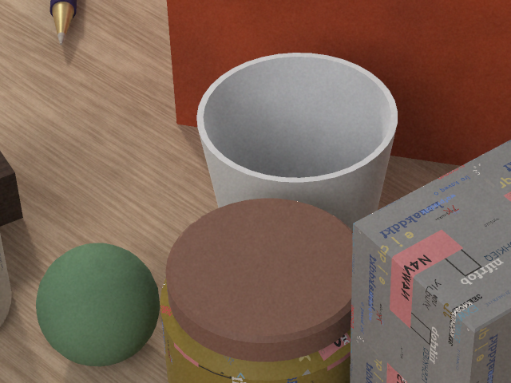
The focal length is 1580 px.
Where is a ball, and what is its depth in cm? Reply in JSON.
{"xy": [97, 305], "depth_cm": 70.0}
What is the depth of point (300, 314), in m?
0.619
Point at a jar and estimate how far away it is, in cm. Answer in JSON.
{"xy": [259, 296], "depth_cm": 62.7}
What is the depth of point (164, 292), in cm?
65.5
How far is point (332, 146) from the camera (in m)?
0.772
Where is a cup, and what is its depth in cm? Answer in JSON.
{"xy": [299, 133], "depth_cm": 77.3}
